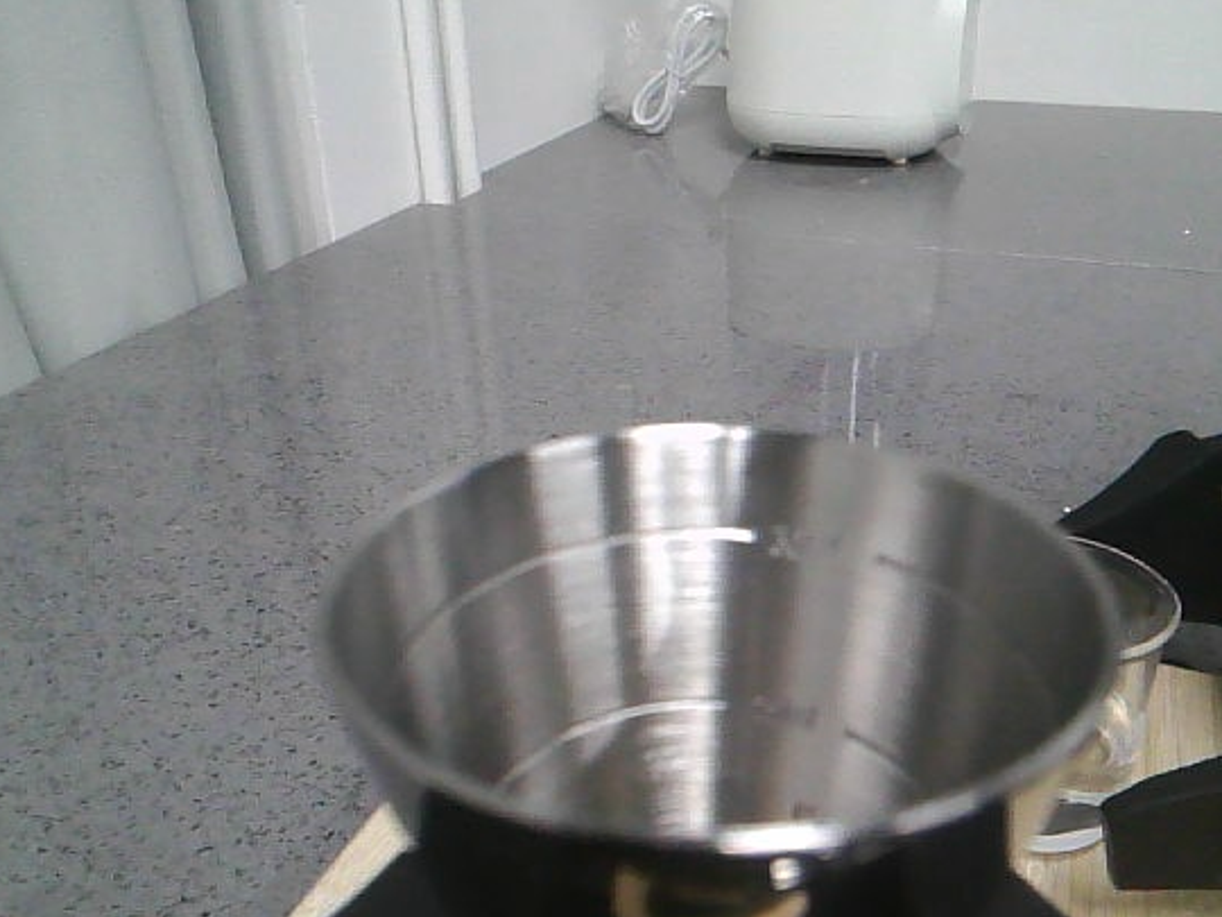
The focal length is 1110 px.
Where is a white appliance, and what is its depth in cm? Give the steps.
Pixel: (849, 66)
Edge pixels: (729, 69), (969, 69)
Span in pixels = 969 - 729 = 240 px
True span ≈ 20.8 cm
Depth = focal length · true span / span in pixels = 1110 · 20.8 / 240 = 96.2 cm
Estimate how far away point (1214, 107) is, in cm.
121.2
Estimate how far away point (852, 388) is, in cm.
55.1
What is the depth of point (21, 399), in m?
0.529
